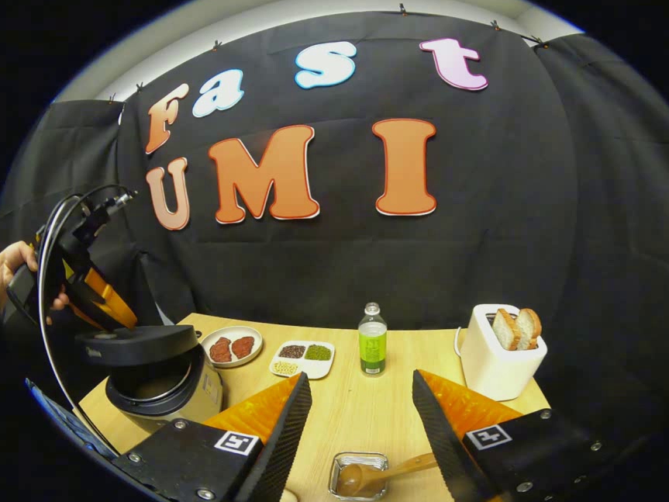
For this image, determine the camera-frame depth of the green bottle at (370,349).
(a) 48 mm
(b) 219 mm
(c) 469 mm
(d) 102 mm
(c) 469 mm

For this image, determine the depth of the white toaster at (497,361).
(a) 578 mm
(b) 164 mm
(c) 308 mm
(c) 308 mm

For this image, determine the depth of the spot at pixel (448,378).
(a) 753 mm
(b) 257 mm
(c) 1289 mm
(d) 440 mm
(d) 440 mm

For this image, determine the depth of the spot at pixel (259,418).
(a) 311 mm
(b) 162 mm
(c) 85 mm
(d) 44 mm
(c) 85 mm

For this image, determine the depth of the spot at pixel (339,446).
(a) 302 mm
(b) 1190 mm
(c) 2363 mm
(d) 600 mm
(a) 302 mm

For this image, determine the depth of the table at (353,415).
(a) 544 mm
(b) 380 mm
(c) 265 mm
(b) 380 mm

